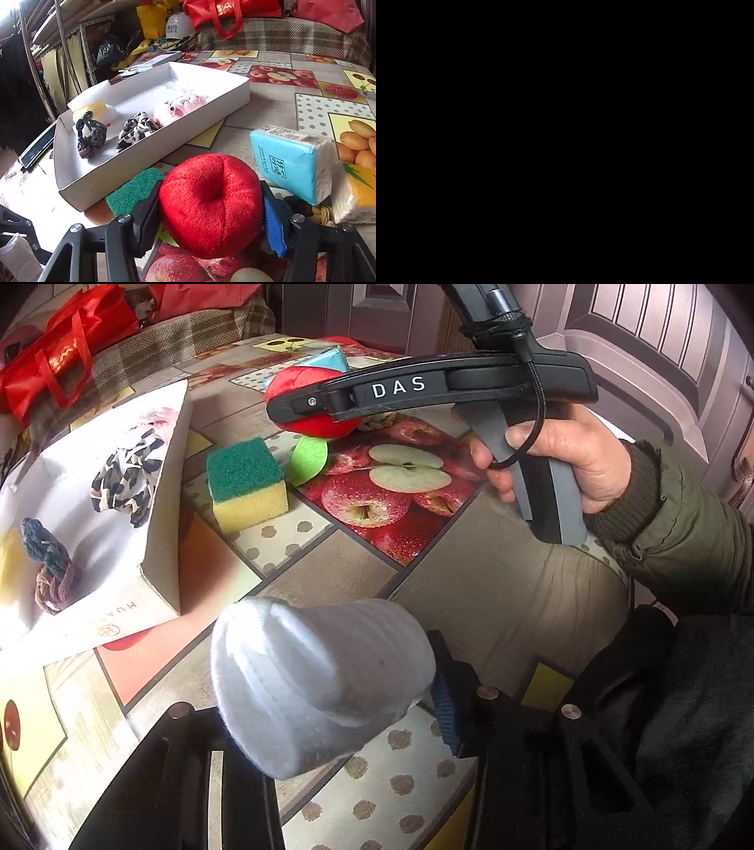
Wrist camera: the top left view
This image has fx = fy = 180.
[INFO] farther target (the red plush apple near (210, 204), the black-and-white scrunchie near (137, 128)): The black-and-white scrunchie
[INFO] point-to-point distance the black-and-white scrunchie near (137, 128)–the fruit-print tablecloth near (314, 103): 11.1 inches
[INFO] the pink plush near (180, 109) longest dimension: 2.6 inches
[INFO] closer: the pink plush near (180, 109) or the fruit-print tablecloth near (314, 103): The pink plush
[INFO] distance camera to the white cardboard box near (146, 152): 7.2 inches
